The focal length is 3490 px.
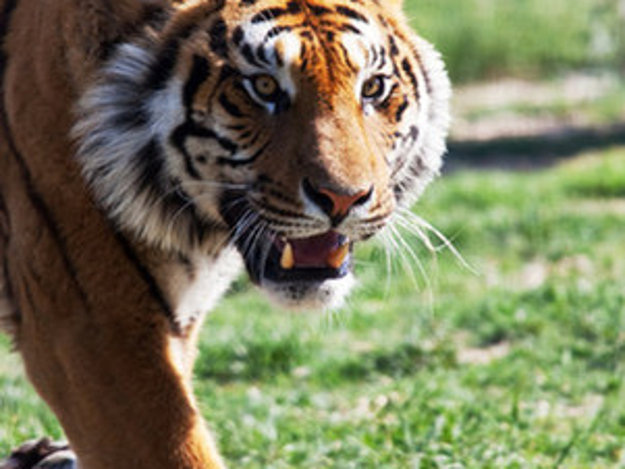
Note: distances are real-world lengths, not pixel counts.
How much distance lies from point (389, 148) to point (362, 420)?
298cm

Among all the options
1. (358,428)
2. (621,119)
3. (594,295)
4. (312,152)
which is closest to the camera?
(312,152)

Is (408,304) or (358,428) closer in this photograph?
(358,428)

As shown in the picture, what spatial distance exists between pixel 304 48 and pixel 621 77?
1252 centimetres

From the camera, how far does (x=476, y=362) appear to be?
9.86 meters

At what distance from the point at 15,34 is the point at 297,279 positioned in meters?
0.79

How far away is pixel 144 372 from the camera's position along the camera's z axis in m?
5.74

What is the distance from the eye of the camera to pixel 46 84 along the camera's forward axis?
5965 millimetres

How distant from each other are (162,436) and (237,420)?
3.27m

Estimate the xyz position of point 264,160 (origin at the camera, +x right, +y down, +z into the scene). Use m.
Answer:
(-0.08, -0.12, 5.65)

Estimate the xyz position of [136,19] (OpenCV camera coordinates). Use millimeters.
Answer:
(-297, -362, 5871)

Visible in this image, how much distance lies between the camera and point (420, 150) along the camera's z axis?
6.17 m

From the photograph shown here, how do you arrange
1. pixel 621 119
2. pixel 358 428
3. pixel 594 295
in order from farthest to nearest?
pixel 621 119, pixel 594 295, pixel 358 428

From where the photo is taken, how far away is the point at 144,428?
5.68 meters

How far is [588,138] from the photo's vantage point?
15.8 m

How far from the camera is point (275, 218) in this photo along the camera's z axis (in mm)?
5660

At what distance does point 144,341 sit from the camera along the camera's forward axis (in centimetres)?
579

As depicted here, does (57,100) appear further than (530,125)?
No

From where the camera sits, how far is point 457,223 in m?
12.6

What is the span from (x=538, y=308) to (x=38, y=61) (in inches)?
184

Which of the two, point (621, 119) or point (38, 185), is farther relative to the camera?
point (621, 119)

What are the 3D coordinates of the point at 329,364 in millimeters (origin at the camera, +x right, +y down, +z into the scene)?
(47, 367, 9882)

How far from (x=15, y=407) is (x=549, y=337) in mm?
1600
